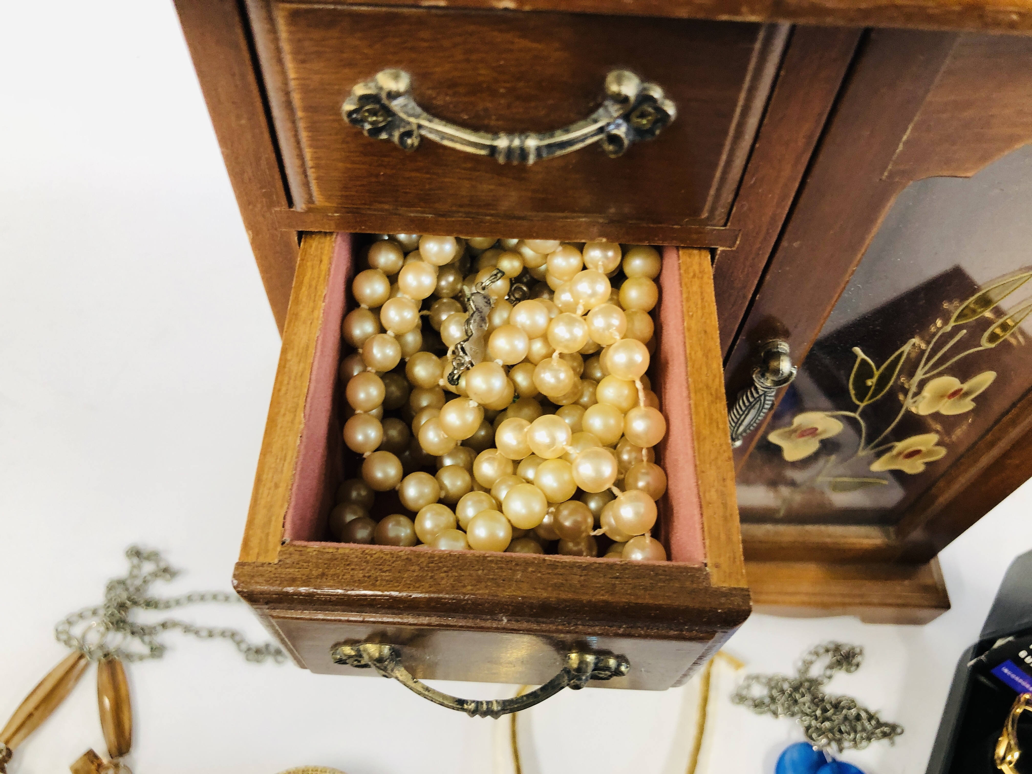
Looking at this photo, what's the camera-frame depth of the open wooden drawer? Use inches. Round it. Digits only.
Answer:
8
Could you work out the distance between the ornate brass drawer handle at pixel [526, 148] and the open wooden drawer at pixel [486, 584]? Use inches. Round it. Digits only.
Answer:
3
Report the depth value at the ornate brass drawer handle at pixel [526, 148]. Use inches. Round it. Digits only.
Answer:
8
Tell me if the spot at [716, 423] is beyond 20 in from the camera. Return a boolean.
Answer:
false
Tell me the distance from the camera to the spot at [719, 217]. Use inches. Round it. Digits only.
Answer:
9
